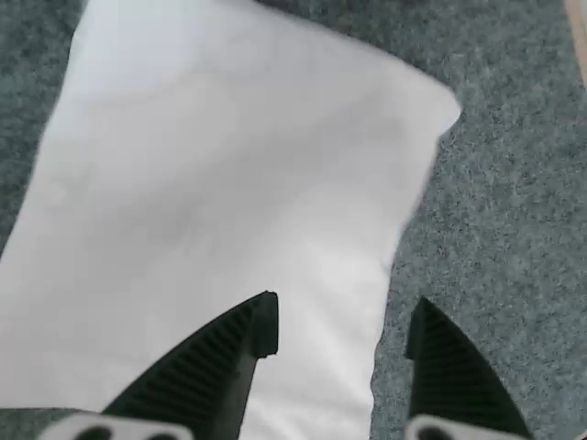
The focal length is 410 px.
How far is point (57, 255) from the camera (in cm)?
16.0
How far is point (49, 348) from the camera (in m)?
0.165
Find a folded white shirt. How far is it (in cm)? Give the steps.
Location: (212, 203)
Edge pixels: (32, 177), (389, 277)
Apparent span = sqrt((389 - 32)**2 + (277 - 177)**2) = 371 px
Physical span ~ 15.7 cm
Distance from the camera = focal length * physical span / apparent span = 410 * 15.7 / 371 = 17.4 cm
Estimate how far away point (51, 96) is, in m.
0.152
